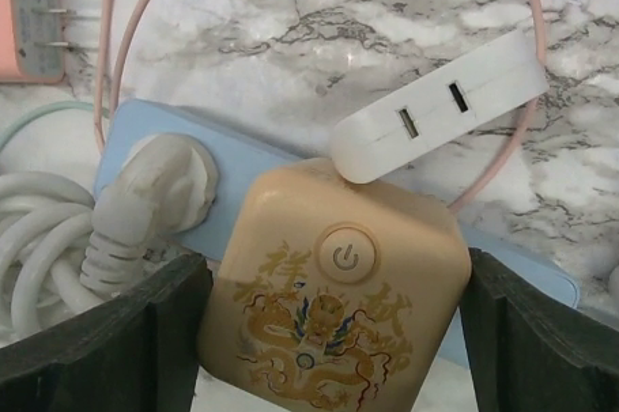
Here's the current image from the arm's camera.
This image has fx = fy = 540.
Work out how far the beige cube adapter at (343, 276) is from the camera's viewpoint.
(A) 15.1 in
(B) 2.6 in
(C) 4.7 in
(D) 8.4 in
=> (C) 4.7 in
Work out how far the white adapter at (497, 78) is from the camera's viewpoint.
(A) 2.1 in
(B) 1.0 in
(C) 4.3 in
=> (C) 4.3 in
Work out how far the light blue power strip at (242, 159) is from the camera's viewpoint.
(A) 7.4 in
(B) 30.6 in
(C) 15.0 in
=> (A) 7.4 in
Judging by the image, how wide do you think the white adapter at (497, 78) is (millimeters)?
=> 15 mm
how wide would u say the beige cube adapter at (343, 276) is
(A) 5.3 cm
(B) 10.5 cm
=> (A) 5.3 cm
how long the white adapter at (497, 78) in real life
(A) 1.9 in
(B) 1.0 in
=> (A) 1.9 in
